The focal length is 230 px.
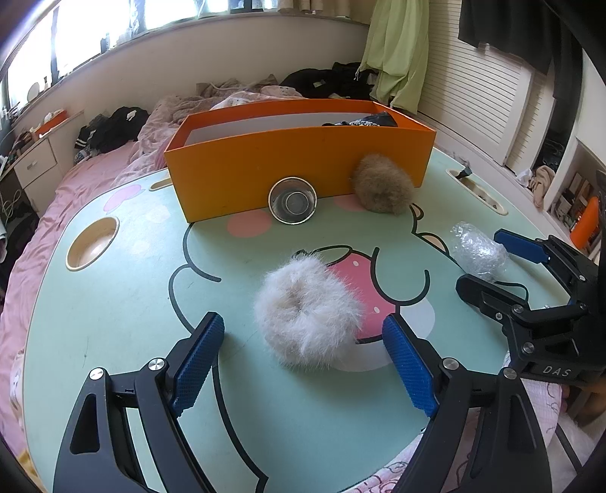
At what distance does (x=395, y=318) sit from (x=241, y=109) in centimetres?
27.3

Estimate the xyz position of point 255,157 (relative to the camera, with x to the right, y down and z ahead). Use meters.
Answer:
(-0.032, -0.075, 0.164)

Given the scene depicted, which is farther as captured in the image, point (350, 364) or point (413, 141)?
point (413, 141)

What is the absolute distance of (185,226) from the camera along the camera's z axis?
0.187 m

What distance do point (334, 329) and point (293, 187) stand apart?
12.6 cm

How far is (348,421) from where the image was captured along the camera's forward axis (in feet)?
0.292

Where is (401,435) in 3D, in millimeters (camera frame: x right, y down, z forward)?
(52, 90, 80)

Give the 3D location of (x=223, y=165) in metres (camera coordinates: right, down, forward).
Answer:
(-0.057, -0.069, 0.163)

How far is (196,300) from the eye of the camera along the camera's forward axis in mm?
137

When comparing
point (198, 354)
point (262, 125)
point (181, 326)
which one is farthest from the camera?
point (262, 125)

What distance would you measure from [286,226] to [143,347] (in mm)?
140

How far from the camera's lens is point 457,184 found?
24.9 centimetres

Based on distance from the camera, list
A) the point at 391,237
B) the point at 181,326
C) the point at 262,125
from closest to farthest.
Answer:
the point at 181,326 < the point at 391,237 < the point at 262,125

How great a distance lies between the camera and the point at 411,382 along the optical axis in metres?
0.074

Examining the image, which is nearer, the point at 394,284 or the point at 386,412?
the point at 386,412

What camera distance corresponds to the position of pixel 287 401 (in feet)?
0.319

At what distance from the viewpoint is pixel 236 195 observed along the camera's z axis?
0.610ft

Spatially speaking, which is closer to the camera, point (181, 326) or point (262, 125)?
point (181, 326)

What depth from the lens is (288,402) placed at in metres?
0.097

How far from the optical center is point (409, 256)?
0.163 metres

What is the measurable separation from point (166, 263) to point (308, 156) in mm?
141

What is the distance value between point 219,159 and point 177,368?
14.5cm

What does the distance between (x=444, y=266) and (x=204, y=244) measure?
0.190m
